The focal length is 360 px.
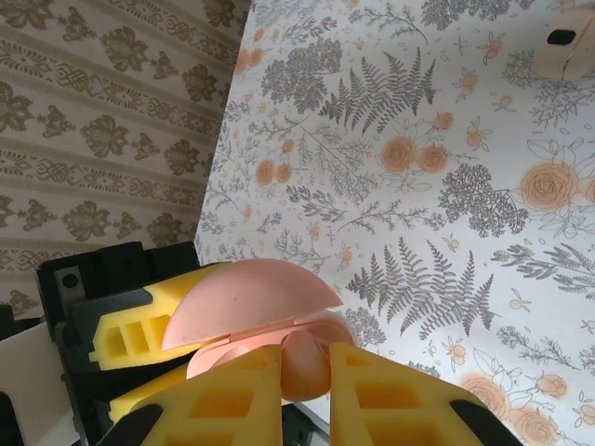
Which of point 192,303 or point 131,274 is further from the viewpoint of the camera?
point 131,274

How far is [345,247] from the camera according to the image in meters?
0.434

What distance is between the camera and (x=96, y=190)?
0.592m

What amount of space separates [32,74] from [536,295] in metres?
0.661

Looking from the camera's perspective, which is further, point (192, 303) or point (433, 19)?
point (433, 19)

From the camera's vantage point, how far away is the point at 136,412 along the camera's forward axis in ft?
0.202

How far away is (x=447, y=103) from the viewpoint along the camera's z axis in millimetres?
370

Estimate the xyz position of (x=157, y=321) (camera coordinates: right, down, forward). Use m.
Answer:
(-0.047, 0.032, 0.119)

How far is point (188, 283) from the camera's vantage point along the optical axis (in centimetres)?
11.9

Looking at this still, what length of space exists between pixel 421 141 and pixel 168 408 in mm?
375

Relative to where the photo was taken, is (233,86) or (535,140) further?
(233,86)

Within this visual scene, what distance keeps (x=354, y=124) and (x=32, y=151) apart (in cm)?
46.1

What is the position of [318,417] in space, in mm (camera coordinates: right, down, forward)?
(22, 234, 432)

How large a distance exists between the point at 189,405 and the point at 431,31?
1.434ft

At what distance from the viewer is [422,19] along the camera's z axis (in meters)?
0.401

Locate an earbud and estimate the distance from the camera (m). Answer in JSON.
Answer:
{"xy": [299, 351], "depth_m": 0.088}

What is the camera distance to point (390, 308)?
0.386 meters

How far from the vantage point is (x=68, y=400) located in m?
0.151
